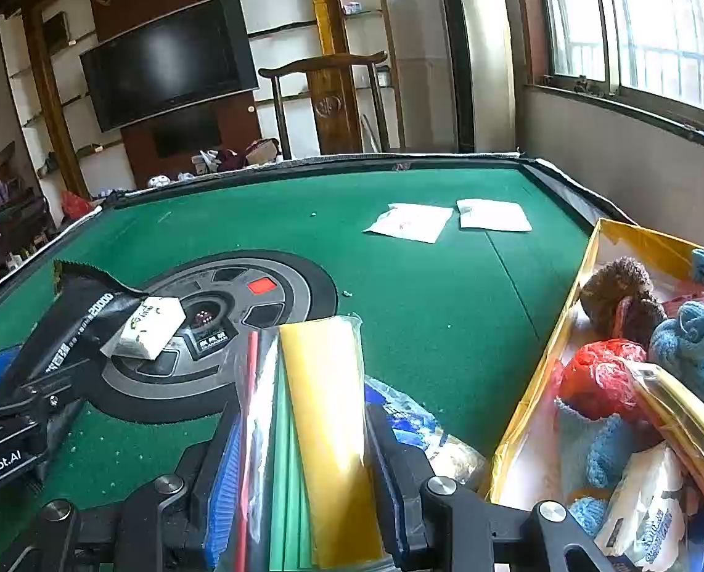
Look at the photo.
Operator: Is the brown plush toy at pixel column 616, row 291 nearer to the point the photo was taken from than the yellow box at pixel column 609, row 230? (yes/no)
Robot: Yes.
Operator: Pick the nearer of the surface at column 355, row 386 and the surface at column 145, row 35. Reply in plain English.
Robot: That would be the surface at column 355, row 386.
Operator: Is the surface at column 415, row 97 at less than 400 cm from the camera? (yes/no)
Robot: Yes.
Operator: What's the distance from my viewpoint to the surface at column 314, row 358? Reply in plain English.
Robot: The depth is 11.8 cm.
